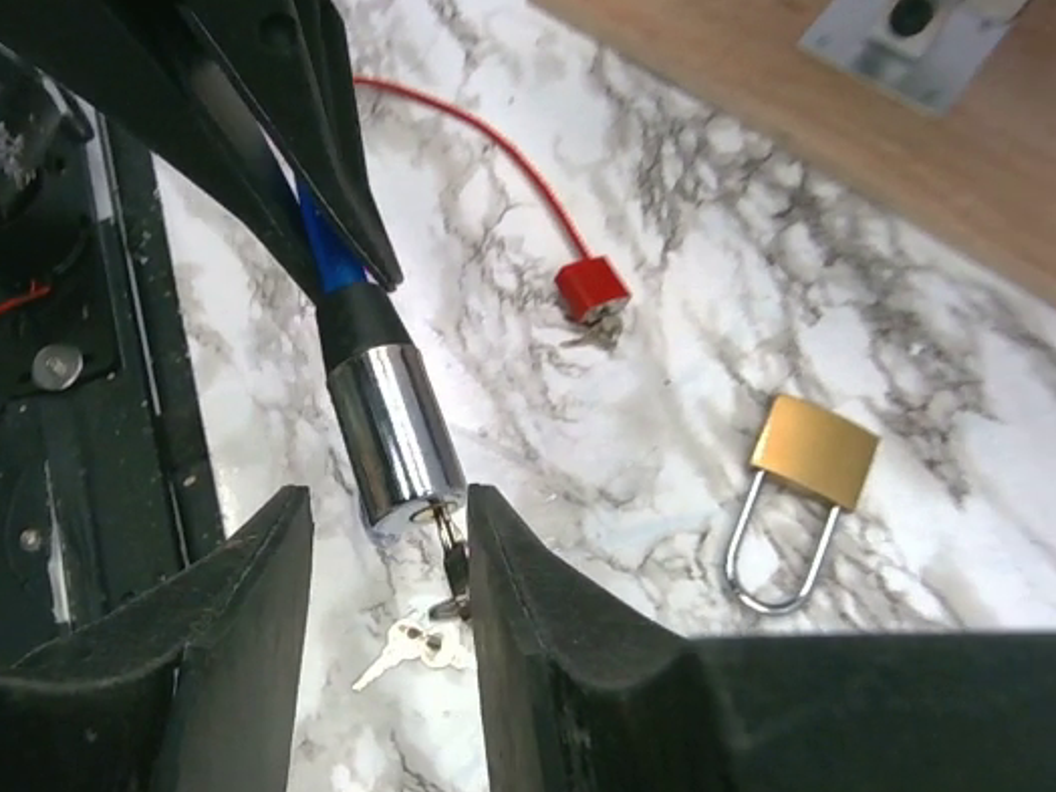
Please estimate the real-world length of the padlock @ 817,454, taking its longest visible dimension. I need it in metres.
I'd put the padlock @ 817,454 at 0.113 m.
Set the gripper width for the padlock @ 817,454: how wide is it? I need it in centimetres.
Probably around 4.6 cm.
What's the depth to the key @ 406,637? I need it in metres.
Around 0.400 m.
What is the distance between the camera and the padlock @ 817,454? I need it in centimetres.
Its depth is about 41.0 cm.
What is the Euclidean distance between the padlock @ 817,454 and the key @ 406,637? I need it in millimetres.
Approximately 233 mm.
